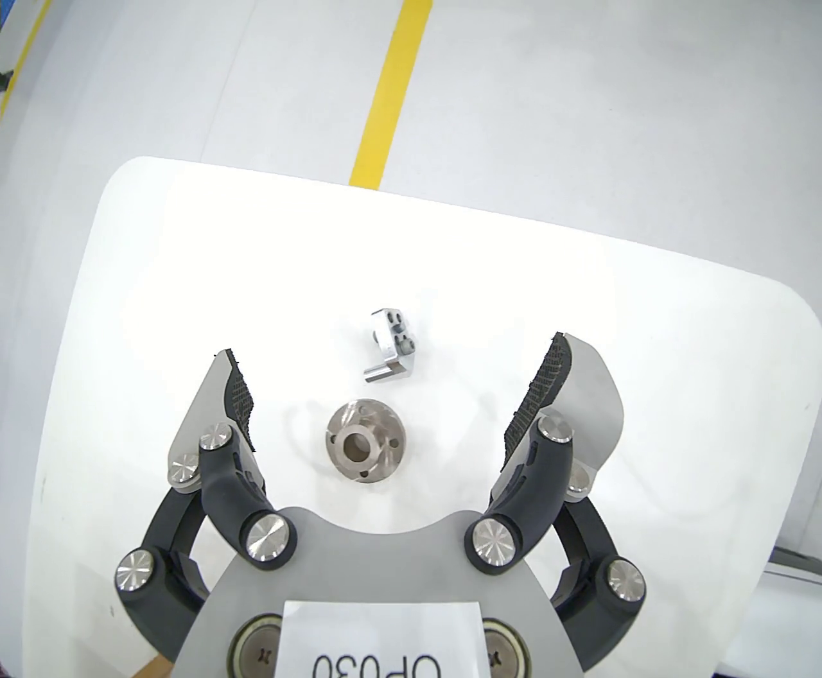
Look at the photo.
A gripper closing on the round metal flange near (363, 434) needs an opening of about 52 mm.
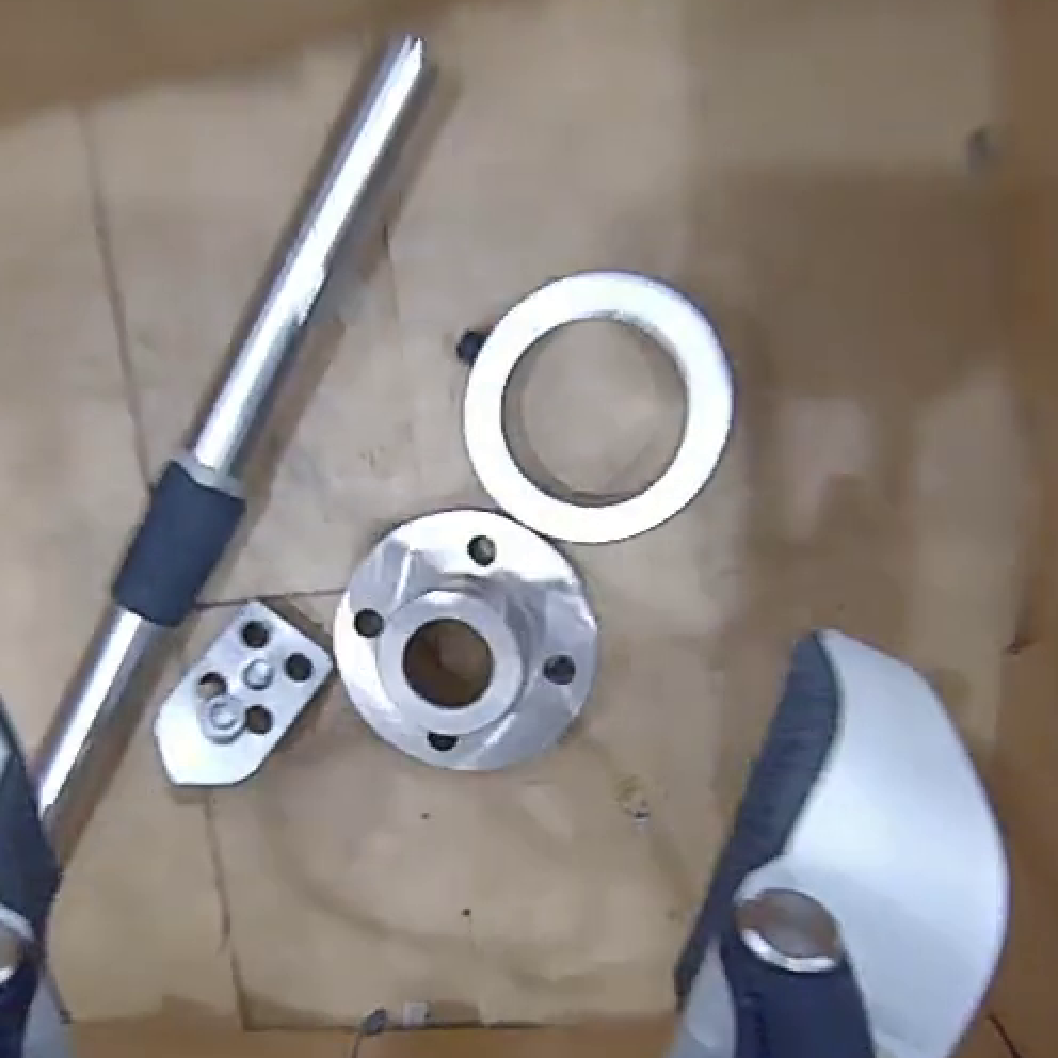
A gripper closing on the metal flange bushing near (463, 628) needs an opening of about 55 mm.
